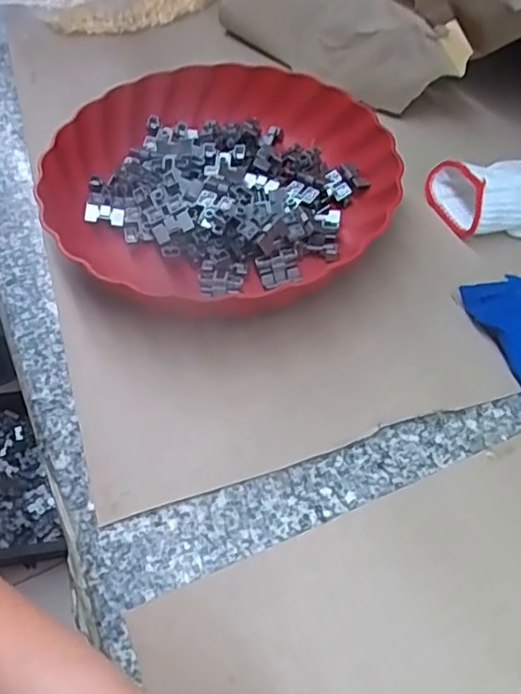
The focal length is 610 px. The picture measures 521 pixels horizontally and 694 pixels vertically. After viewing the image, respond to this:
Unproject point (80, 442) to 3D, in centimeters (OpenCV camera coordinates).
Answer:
(-10.5, 5.6, 35.4)

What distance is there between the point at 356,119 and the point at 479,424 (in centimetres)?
24.7

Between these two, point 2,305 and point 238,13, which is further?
point 238,13

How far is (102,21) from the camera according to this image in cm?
62.6

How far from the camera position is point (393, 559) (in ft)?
1.034

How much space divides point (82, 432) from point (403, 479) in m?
0.188

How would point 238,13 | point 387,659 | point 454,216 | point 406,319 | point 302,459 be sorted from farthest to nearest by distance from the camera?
point 238,13
point 454,216
point 406,319
point 302,459
point 387,659

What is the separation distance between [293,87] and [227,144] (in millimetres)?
73

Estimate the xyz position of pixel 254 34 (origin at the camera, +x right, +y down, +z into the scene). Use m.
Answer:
(-0.006, -0.322, 0.632)

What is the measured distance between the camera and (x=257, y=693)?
0.913 ft

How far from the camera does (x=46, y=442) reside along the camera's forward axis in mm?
355

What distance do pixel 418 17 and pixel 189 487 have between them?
0.420 m

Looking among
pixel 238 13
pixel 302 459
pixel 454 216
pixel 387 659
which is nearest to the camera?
pixel 387 659

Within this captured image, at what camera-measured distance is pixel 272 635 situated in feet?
0.958

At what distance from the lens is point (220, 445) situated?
34.9 centimetres

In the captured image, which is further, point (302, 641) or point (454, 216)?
point (454, 216)

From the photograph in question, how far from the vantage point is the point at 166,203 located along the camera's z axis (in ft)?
1.409

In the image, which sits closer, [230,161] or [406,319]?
[406,319]

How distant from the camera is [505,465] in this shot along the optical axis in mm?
343

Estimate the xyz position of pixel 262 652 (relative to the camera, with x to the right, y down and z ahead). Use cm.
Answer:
(0.1, 14.5, 28.8)

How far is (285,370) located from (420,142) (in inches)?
10.62

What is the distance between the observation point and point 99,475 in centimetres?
34.4

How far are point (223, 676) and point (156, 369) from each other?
178 millimetres
